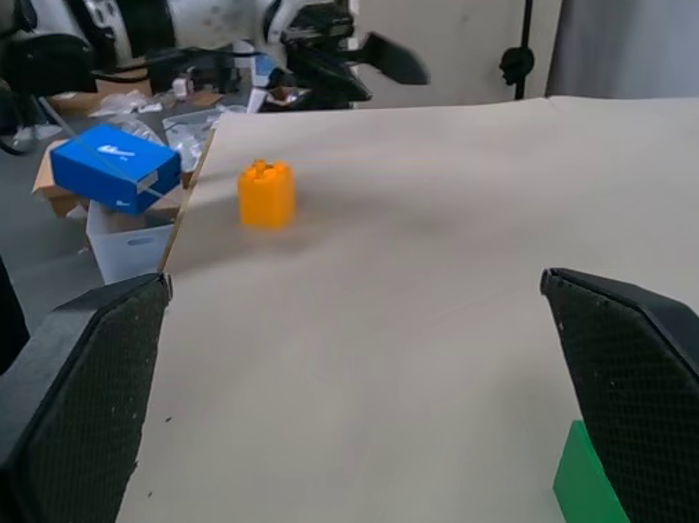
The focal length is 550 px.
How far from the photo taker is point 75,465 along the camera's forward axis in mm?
63

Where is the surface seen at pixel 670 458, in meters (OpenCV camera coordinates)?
(0.040, 0.025, 0.069)

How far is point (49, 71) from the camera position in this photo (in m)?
0.360

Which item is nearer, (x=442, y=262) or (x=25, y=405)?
(x=25, y=405)

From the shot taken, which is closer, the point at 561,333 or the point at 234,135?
the point at 561,333

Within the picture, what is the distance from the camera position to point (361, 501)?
8.37 inches

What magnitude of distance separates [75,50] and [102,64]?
0.037m

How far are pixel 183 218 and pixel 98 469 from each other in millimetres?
368

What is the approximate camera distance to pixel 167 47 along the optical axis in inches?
16.74

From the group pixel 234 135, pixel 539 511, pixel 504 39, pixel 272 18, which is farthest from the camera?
pixel 504 39

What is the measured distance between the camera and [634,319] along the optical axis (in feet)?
0.249

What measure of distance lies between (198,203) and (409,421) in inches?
10.67

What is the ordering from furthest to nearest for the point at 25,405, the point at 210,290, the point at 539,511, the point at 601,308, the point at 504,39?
1. the point at 504,39
2. the point at 210,290
3. the point at 539,511
4. the point at 601,308
5. the point at 25,405

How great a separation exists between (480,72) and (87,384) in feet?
3.406

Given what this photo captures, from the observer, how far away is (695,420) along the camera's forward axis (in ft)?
0.212

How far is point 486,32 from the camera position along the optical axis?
37.91 inches

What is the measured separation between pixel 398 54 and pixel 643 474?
1.327 ft

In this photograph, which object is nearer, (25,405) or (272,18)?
(25,405)

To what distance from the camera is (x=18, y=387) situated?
0.062 meters

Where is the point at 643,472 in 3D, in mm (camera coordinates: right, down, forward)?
(39, 28, 75)

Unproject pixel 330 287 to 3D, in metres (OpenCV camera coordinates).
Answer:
(-0.012, 0.016, 0.339)

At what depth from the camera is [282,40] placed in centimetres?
42.1

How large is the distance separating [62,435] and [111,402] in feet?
0.041
